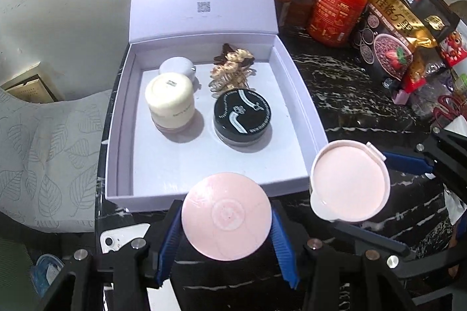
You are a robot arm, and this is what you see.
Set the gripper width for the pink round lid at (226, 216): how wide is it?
4.9 centimetres
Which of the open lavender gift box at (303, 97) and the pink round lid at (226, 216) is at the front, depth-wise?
the pink round lid
